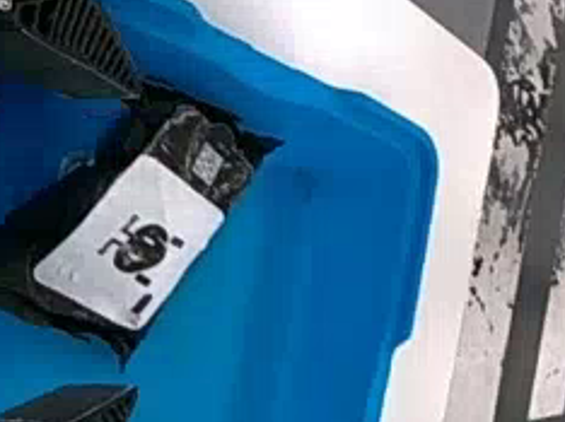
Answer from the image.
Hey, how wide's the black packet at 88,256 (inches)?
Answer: 2.5
